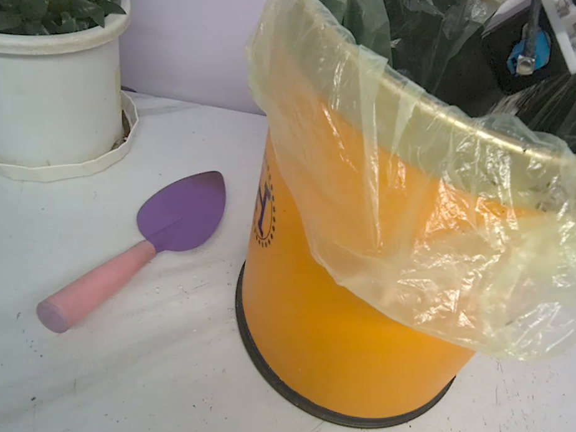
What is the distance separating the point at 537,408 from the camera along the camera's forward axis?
1.199ft

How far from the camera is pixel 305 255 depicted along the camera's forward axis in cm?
25.3

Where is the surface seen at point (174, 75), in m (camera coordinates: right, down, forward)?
(-0.138, -0.168, 0.597)

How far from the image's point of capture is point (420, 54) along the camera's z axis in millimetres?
341

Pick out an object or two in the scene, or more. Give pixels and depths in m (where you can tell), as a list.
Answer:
- bin (334, 295)
- purple trowel (179, 211): 0.451 m

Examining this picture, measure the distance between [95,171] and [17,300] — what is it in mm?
147

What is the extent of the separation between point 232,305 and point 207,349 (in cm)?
4.5

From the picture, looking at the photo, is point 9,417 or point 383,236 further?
point 9,417

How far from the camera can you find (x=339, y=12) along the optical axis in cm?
27.1

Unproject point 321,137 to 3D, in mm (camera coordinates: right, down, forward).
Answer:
(17, -32, 191)

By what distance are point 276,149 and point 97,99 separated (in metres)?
0.27

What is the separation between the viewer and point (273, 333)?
32.6cm

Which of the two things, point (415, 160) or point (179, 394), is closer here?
point (415, 160)

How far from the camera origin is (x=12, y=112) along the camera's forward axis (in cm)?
40.7

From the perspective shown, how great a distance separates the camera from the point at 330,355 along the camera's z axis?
28.9 centimetres

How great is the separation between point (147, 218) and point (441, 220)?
0.34m

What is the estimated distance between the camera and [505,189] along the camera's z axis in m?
0.15

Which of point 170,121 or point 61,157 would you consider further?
point 170,121
